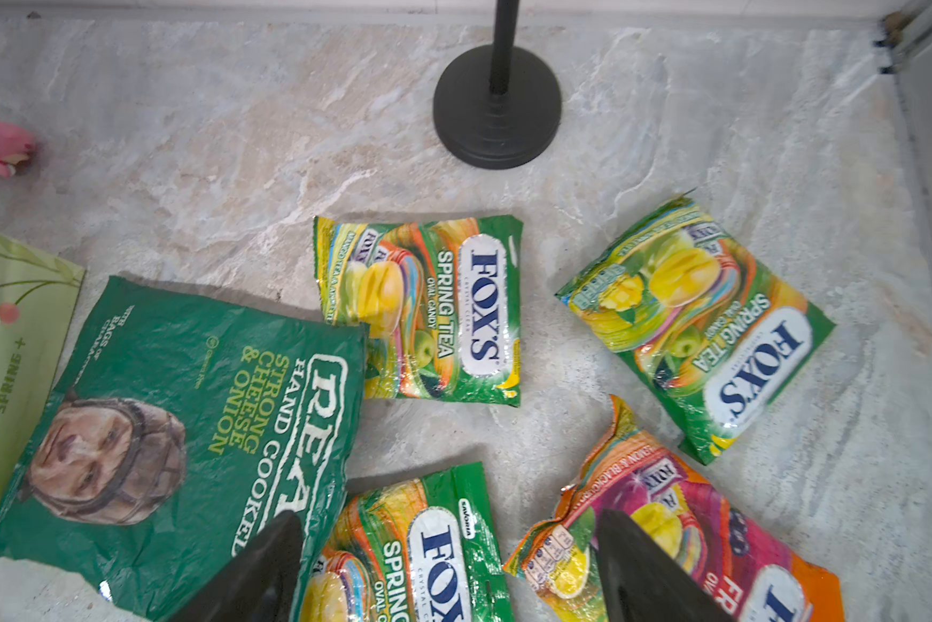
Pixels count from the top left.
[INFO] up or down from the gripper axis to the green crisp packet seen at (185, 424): down
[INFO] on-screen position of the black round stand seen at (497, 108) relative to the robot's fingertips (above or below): above
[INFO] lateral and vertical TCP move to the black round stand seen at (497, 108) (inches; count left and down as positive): [-1.5, -4.0]
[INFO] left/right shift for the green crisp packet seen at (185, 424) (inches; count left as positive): +7.5
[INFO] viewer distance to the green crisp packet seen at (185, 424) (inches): 10.1
